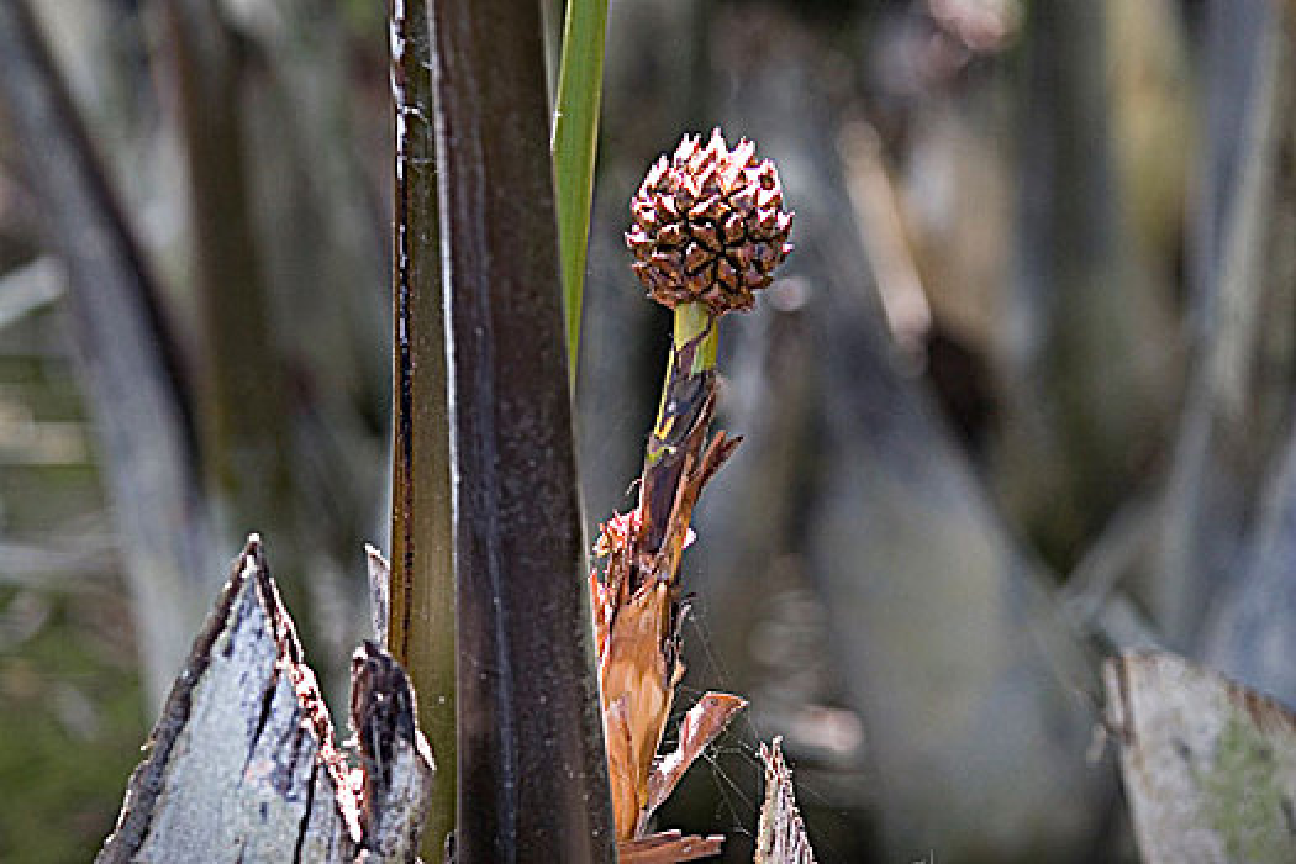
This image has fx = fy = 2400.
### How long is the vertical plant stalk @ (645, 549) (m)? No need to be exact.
0.5 m

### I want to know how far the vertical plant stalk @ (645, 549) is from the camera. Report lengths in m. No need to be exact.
1.5 m

